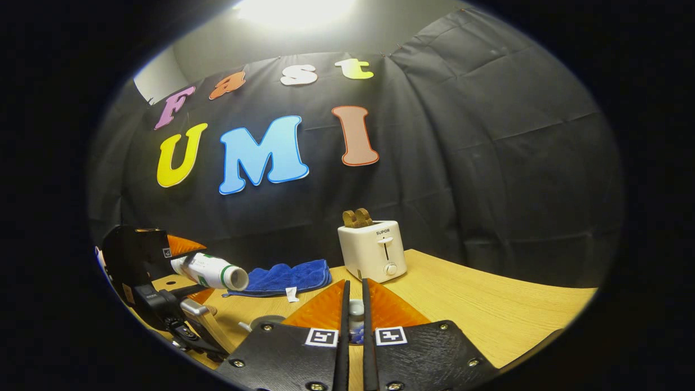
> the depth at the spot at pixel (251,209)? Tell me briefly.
The camera is 61.8 cm from the spot at pixel (251,209).
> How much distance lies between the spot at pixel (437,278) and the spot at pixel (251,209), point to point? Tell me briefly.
They're about 66.0 cm apart.
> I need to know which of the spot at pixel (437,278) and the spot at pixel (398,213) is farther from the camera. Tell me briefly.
The spot at pixel (398,213), it's more distant.
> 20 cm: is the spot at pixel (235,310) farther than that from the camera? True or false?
true
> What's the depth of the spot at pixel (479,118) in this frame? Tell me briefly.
About 45.0 cm from the camera.
